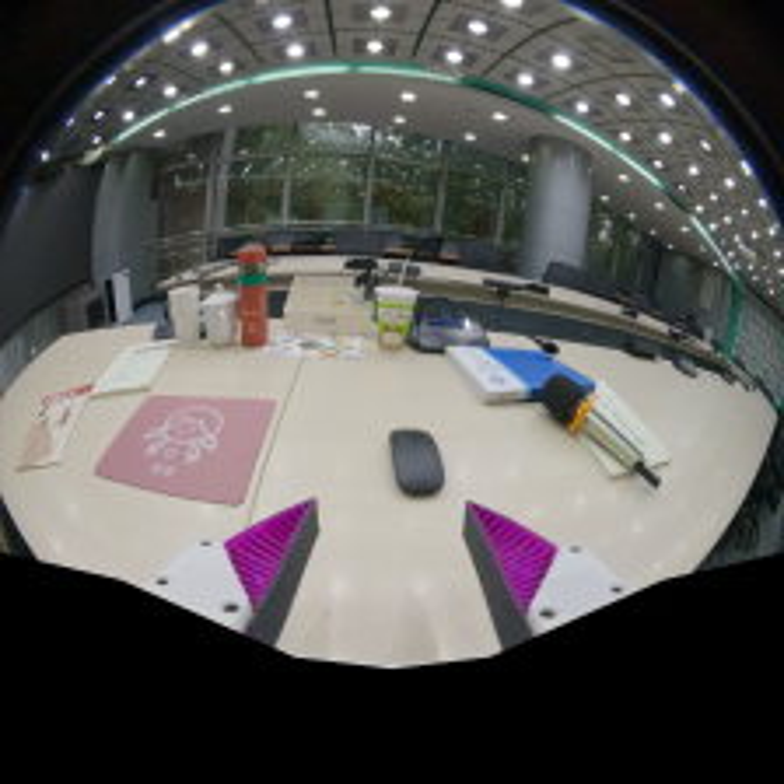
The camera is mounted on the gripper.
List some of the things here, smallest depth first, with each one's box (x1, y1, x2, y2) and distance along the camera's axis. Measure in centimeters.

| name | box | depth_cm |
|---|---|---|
| pink mouse pad | [94, 396, 276, 504] | 33.3 |
| black computer mouse | [388, 430, 444, 497] | 34.3 |
| black microphone | [542, 374, 662, 486] | 45.0 |
| white notepad | [578, 382, 668, 476] | 52.4 |
| blue and white box | [444, 346, 595, 402] | 55.5 |
| white cup | [168, 287, 200, 346] | 55.6 |
| red bottle | [238, 245, 270, 346] | 58.5 |
| green and white cup | [374, 287, 416, 350] | 60.0 |
| sticker sheet | [262, 332, 360, 360] | 66.4 |

